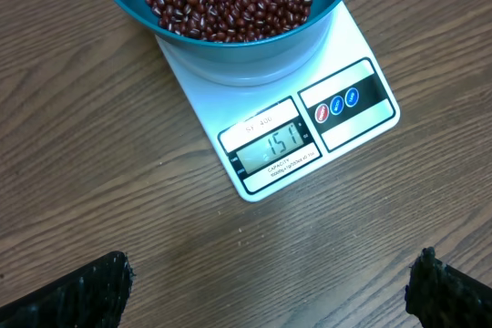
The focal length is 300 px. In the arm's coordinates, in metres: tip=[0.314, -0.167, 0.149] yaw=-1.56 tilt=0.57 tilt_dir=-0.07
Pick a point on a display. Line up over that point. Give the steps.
Display: at (281, 141)
Spot straight below the gripper: (264, 226)
Error right in the picture ≈ 0.012 m
Error up in the picture ≈ 0.069 m
Picture right, in the arm's axes = (cos(yaw), sin(yaw)) = (cos(-1.56), sin(-1.56)) = (0.011, -1.000)
Picture up, in the arm's axes = (-sin(yaw), cos(yaw)) = (1.000, 0.011)
Move = error right · picture right + error up · picture up = 0.012 · (0.011, -1.000) + 0.069 · (1.000, 0.011) = (0.069, -0.011) m
Goal = tip + move = (0.314, -0.167) + (0.069, -0.011) = (0.383, -0.178) m
Distance to move = √(0.069² + (-0.011)²) = 0.070 m
Lined up already (within 0.02 m)? 0.070 ≥ 0.02, so no
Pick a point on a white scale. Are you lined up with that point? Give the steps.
White scale: at (291, 109)
Spot straight below the gripper: (264, 226)
Error right in the picture ≈ 0.020 m
Error up in the picture ≈ 0.094 m
Picture right, in the arm's axes = (cos(yaw), sin(yaw)) = (cos(-1.56), sin(-1.56)) = (0.011, -1.000)
Picture up, in the arm's axes = (-sin(yaw), cos(yaw)) = (1.000, 0.011)
Move = error right · picture right + error up · picture up = 0.020 · (0.011, -1.000) + 0.094 · (1.000, 0.011) = (0.094, -0.019) m
Goal = tip + move = (0.314, -0.167) + (0.094, -0.019) = (0.408, -0.186) m
Distance to move = √(0.094² + (-0.019)²) = 0.096 m
Lined up (within 0.02 m)? 0.096 ≥ 0.02, so no
